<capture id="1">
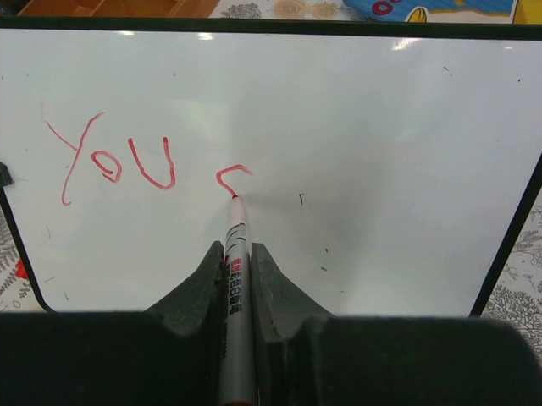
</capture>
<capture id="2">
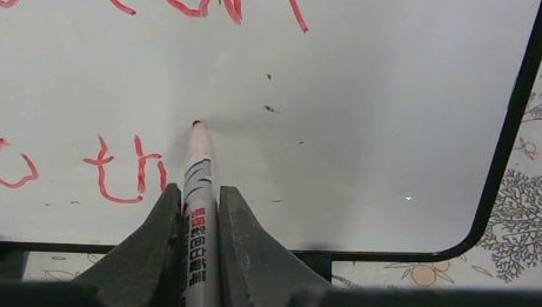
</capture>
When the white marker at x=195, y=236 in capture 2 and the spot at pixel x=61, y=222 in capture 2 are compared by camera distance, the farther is the spot at pixel x=61, y=222 in capture 2.
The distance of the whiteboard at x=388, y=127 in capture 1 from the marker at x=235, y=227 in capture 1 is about 3 in.
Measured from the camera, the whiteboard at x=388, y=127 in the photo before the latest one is 7 in away.
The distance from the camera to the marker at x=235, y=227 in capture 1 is 6 in.
